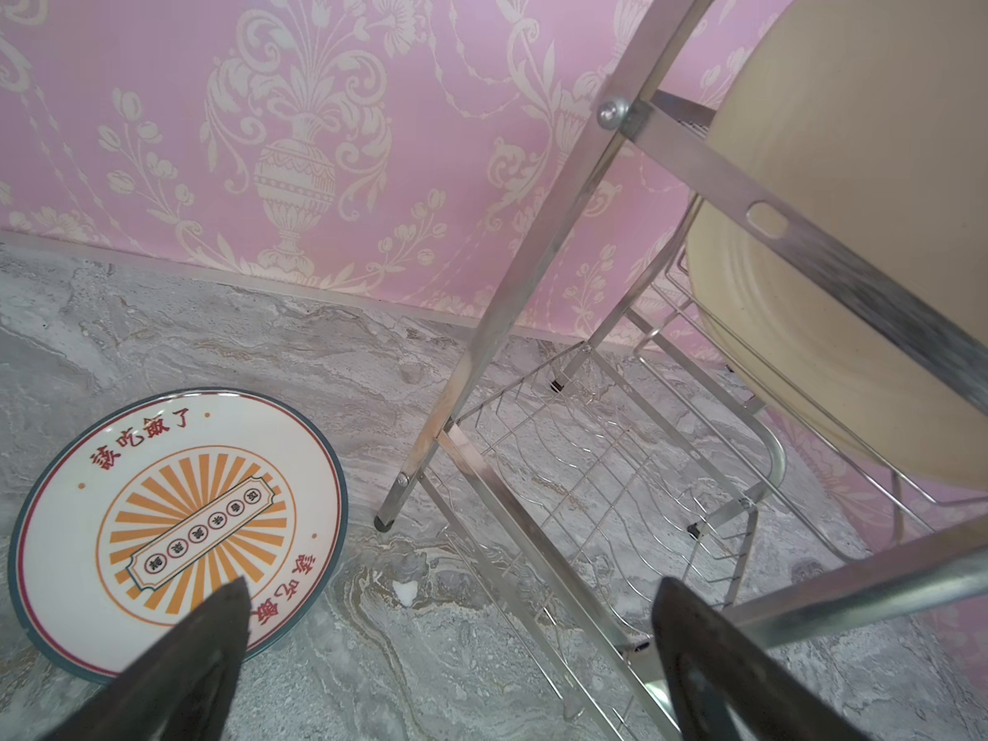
Depth of the dish rack at (528, 270) from the viewer? [m] 0.186
Please give the horizontal and the vertical move that line up the jaws with the dish rack at (528, 270). [m] Count left and up as positive. -0.034, +0.039
